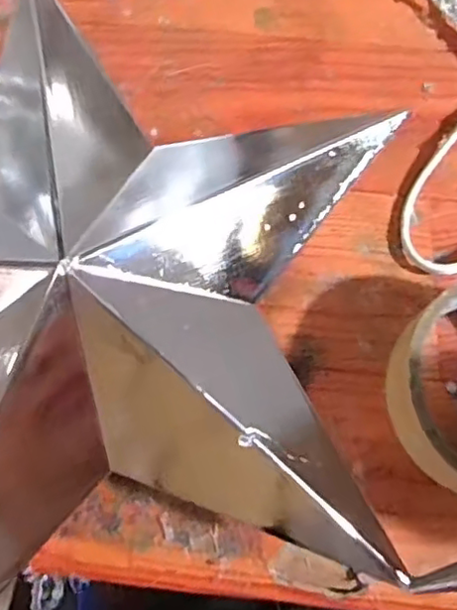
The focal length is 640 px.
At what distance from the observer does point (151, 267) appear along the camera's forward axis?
206mm

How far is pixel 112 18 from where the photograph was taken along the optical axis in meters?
0.338

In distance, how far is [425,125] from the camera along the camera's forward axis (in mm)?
319

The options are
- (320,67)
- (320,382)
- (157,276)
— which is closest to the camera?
(157,276)

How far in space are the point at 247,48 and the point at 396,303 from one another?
155 mm

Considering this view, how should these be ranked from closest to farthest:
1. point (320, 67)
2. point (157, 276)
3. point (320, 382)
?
point (157, 276) < point (320, 382) < point (320, 67)

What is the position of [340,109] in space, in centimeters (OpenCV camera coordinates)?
(5.8, -10.2, 32.3)

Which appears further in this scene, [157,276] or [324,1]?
[324,1]

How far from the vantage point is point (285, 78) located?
32.5 cm

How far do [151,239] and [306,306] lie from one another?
0.109m

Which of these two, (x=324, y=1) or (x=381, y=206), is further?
(x=324, y=1)

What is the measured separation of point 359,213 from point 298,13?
4.78 inches

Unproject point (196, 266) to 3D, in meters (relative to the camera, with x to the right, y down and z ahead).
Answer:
(-0.010, -0.013, 0.213)

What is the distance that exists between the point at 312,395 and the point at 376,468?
1.55 inches

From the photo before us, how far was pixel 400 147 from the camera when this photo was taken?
0.318 m

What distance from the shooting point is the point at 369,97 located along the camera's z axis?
12.81 inches

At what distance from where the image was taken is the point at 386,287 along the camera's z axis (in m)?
0.298

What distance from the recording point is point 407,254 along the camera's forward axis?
298 mm

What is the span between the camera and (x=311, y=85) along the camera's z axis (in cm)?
32.5

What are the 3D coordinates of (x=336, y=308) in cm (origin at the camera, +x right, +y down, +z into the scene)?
(4.9, 0.1, 29.4)

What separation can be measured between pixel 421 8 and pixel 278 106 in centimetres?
10.4

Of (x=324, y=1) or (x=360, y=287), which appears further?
(x=324, y=1)

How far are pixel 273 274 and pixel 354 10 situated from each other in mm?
197
